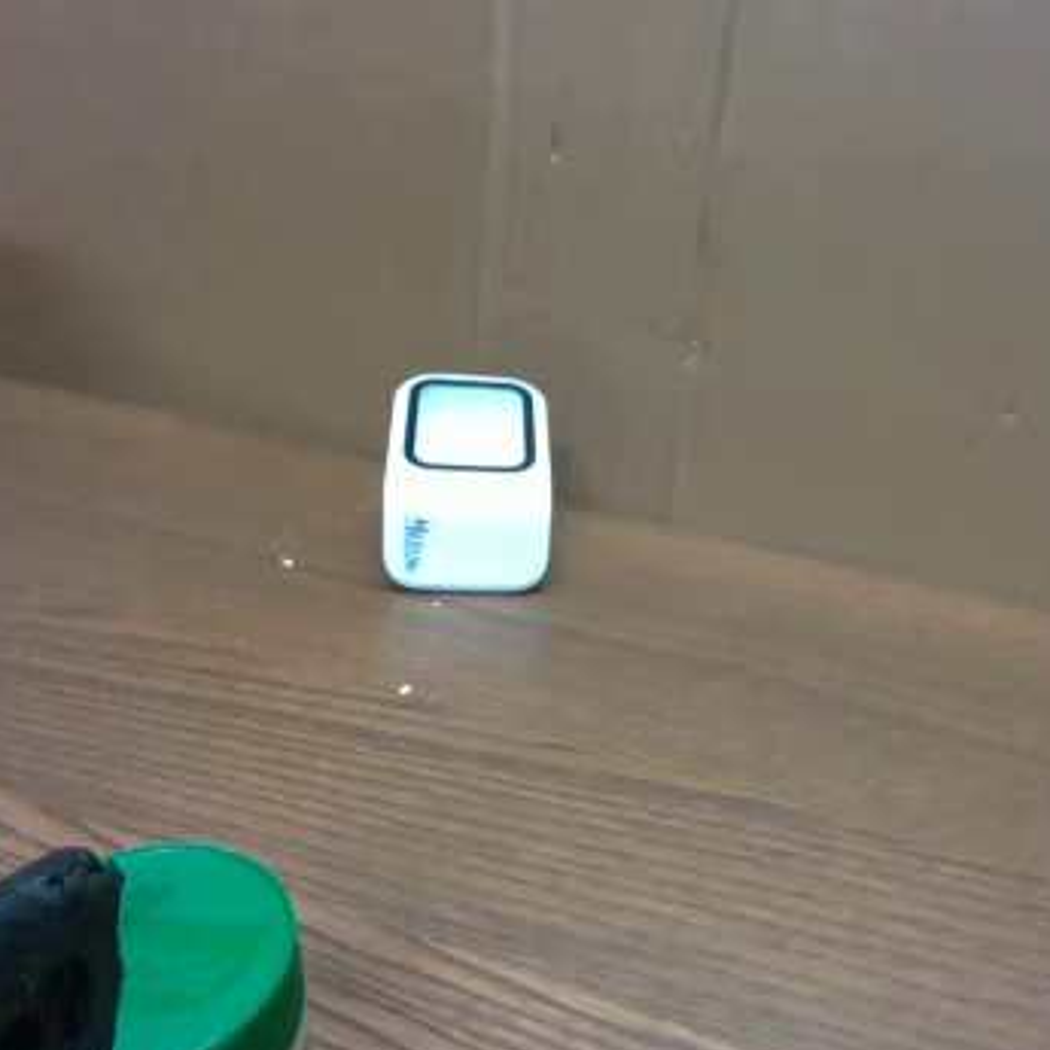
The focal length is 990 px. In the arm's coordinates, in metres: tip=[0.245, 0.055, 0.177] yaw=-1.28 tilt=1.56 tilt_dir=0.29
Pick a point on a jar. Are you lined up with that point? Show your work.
Jar: pixel (211, 1039)
Where the gripper would land, going straight down: below the picture
Error right in the picture: about -0.070 m
Error up in the picture: about 0.058 m
Picture right, in the arm's axes = (cos(yaw), sin(yaw)) = (cos(-1.28), sin(-1.28)) = (0.287, -0.958)
Picture up, in the arm's axes = (-sin(yaw), cos(yaw)) = (0.958, 0.287)
Move = error right * picture right + error up * picture up = -0.070 * (0.287, -0.958) + 0.058 * (0.958, 0.287) = (0.035, 0.084) m
Goal = tip + move = (0.245, 0.055) + (0.035, 0.084) = (0.280, 0.139) m
Distance to move = sqrt(0.035^2 + 0.084^2) = 0.091 m
Lined up (within 0.02 m)? 0.091 >= 0.02, so no
